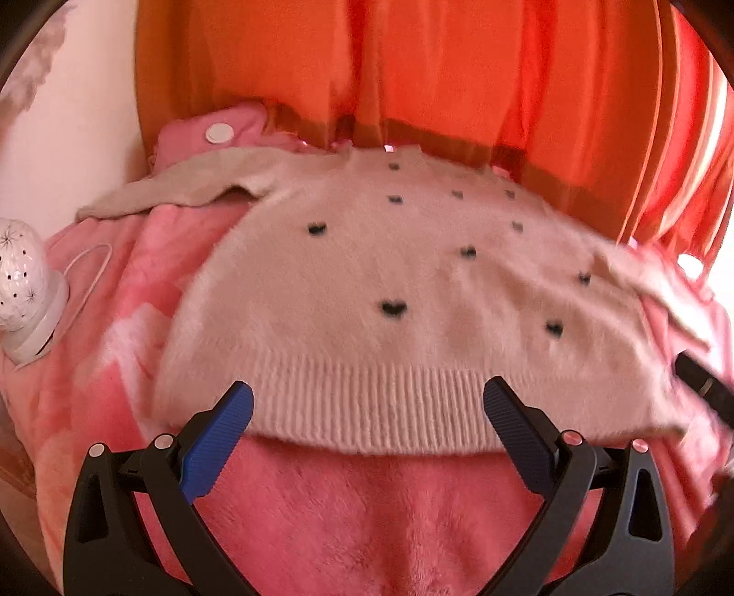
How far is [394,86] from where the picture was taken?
0.33 m

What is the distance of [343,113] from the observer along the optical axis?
1.219 ft

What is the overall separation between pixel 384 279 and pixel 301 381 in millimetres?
85

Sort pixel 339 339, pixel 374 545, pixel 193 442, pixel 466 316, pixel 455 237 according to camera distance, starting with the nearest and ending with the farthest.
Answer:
pixel 193 442 < pixel 374 545 < pixel 339 339 < pixel 466 316 < pixel 455 237

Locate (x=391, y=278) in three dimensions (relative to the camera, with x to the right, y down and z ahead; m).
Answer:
(0.016, -0.016, 0.179)

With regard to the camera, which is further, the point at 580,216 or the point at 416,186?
the point at 580,216

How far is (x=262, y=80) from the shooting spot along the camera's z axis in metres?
0.29

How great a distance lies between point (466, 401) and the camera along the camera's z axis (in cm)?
12.5

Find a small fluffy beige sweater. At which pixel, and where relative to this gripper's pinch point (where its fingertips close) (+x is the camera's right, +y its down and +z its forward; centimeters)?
(367, 284), offset (0.1, -4.6, 4.1)

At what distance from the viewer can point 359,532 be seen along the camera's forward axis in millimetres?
89

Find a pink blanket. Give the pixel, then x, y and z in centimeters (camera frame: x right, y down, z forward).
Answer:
[349, 514], at (-0.7, 8.8, 9.4)

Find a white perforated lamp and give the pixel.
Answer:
[23,294]

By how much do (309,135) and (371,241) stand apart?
300mm

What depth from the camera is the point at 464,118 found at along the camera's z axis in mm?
364

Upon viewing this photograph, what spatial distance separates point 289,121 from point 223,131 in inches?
4.26

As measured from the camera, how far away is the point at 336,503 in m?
0.10

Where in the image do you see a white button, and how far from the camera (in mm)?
(220, 133), 308 mm

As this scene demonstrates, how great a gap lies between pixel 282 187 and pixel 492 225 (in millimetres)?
219

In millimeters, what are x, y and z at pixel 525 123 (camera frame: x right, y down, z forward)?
(276, -311, 359)

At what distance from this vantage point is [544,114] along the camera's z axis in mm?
313

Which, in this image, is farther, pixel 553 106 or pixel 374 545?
pixel 553 106
